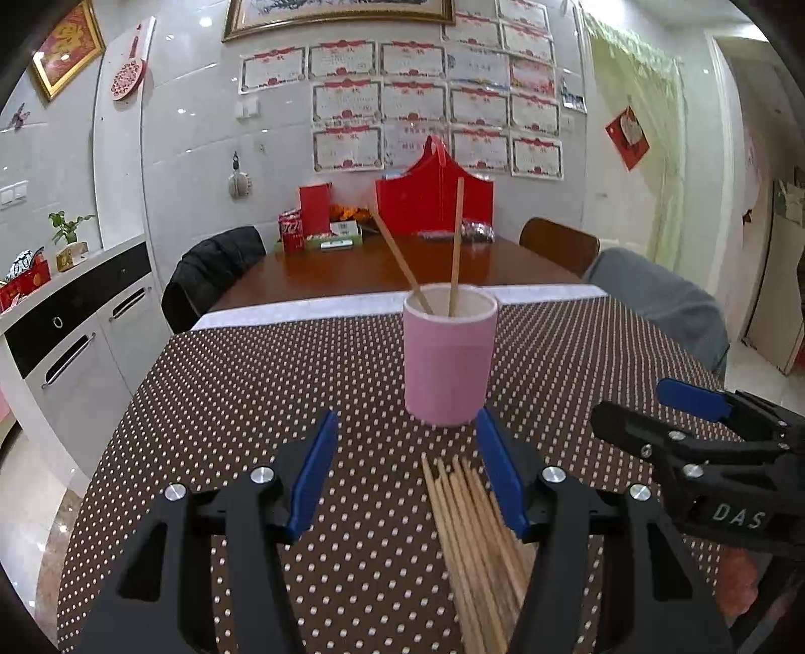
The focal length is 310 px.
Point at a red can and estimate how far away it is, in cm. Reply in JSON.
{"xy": [292, 235], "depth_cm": 84.2}
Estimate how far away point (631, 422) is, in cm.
10.0
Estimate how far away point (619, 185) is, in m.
1.311
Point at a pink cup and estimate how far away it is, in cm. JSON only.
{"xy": [448, 352], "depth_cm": 23.7}
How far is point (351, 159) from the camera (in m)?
1.043
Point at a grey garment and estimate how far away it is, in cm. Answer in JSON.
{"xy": [652, 287], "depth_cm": 52.6}
